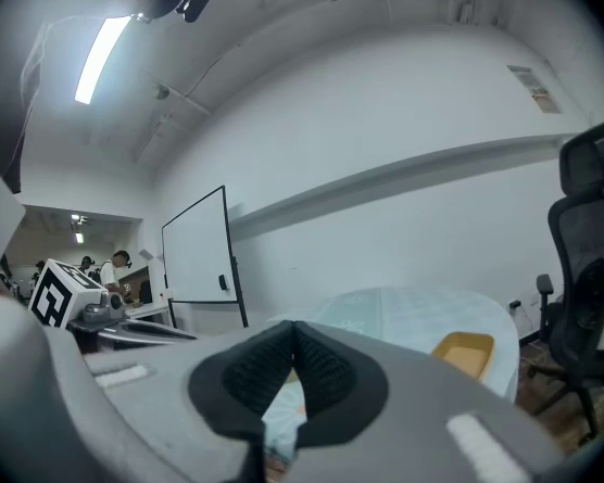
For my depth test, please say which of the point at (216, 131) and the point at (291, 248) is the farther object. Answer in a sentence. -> The point at (216, 131) is the more distant one.
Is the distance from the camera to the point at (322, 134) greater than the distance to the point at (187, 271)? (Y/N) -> N
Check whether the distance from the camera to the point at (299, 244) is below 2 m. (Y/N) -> Y
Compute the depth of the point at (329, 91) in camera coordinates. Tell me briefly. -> 1.06 m, roughly.
